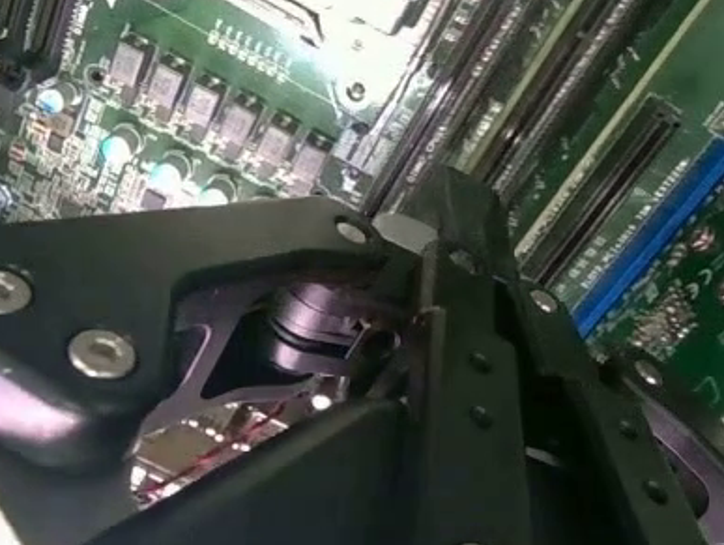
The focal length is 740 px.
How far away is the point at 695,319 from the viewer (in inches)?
6.19

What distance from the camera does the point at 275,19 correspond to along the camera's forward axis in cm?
17.8

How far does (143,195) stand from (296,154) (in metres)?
0.05

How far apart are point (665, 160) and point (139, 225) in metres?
0.14

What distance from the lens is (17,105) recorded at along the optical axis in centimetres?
20.5

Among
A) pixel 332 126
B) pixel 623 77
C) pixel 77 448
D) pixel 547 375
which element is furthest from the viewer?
pixel 332 126

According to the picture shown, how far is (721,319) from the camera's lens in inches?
5.85

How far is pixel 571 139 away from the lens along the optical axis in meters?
0.18

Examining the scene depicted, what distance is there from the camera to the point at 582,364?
11.6cm

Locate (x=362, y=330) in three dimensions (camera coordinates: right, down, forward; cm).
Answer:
(0.0, 0.9, 11.9)

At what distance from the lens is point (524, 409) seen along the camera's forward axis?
0.362 ft

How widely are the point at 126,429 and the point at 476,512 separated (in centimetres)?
3.4

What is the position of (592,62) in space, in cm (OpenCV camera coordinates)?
(5.5, -5.0, 17.3)

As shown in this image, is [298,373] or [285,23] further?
[285,23]

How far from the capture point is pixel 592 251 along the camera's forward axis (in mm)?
200

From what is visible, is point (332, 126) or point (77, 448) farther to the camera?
point (332, 126)

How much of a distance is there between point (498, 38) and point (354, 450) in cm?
12.3

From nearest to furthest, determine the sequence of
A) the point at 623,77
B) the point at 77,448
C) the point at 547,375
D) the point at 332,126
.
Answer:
the point at 77,448
the point at 547,375
the point at 623,77
the point at 332,126

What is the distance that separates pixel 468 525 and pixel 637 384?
58mm

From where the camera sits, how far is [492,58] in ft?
0.58

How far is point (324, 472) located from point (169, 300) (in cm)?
2.6

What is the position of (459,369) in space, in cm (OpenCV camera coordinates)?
(1.2, 1.2, 9.3)
